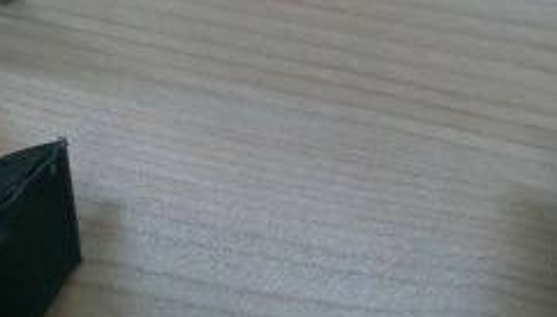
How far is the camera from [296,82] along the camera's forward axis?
112mm

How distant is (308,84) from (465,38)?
3.9cm

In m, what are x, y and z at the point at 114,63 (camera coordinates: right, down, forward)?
(-0.038, -0.022, 0.114)

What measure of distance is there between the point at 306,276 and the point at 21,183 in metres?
0.052

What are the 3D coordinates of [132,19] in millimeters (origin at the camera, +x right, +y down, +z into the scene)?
(-35, -33, 119)

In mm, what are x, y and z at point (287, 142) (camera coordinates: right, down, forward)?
(2, -4, 106)

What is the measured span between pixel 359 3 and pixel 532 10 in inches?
1.65

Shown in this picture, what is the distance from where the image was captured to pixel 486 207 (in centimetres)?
10.1

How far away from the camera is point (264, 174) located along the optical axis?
0.103 m

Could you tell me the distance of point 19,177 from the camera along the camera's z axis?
7.2 centimetres

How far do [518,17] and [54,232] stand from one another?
111 millimetres

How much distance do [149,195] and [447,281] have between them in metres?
0.060

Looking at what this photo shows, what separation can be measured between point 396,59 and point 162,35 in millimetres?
55

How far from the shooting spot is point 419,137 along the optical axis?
10.6 cm

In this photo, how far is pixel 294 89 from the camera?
111 mm

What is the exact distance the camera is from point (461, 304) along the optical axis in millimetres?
94

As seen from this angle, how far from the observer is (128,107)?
109 millimetres

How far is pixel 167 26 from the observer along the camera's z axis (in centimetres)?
11.8
